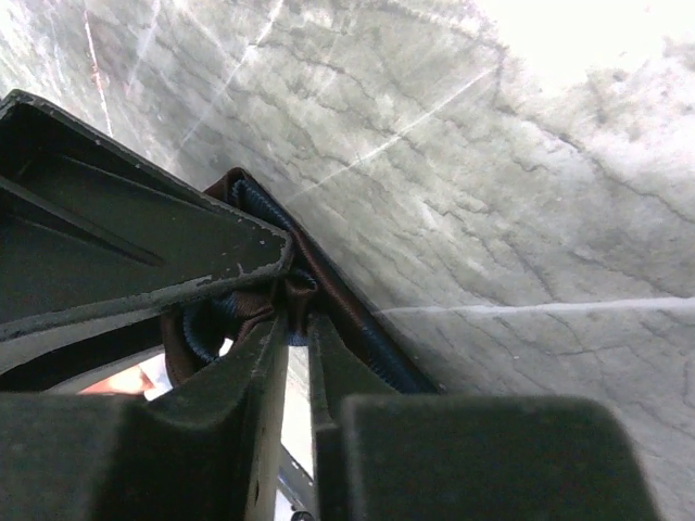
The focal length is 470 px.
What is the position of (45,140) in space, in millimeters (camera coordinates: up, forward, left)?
(32, 118, 80)

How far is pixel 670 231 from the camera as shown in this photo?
6.7 cm

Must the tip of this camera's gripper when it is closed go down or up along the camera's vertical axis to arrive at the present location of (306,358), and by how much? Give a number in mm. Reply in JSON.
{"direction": "down", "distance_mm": 23}

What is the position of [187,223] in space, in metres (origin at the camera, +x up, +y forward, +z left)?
(0.010, 0.124, 0.043)

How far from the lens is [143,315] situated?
0.115m

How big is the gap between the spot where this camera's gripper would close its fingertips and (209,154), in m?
0.061

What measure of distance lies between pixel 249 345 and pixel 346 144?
5.0cm

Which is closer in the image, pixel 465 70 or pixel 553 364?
pixel 465 70

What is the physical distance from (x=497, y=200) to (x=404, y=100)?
0.024 metres

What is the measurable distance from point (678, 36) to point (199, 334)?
0.122 m

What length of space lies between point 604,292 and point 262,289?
0.283 feet

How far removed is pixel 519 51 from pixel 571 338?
52mm

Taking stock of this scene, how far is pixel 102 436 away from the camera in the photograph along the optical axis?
0.033 meters

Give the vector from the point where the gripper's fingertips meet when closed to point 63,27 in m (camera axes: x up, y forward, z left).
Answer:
(0.112, 0.032, 0.099)

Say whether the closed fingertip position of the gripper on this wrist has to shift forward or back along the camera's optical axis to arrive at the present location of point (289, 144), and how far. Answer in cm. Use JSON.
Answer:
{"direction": "back", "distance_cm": 3.1}

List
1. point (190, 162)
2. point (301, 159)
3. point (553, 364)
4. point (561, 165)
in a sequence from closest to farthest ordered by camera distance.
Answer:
point (561, 165), point (553, 364), point (301, 159), point (190, 162)

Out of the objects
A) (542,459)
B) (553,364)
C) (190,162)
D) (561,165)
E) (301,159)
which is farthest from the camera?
(190,162)

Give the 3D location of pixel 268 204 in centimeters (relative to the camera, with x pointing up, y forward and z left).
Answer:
(1.6, 13.6, 2.3)

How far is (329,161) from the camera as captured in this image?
0.360ft

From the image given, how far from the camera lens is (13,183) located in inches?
4.13

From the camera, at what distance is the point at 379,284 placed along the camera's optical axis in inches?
4.91

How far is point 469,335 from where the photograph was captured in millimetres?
110

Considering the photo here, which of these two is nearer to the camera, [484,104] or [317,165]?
[484,104]

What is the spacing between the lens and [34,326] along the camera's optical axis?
98mm

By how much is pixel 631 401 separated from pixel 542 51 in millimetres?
64

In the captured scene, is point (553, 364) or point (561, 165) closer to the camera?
point (561, 165)

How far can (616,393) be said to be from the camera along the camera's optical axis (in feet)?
0.294
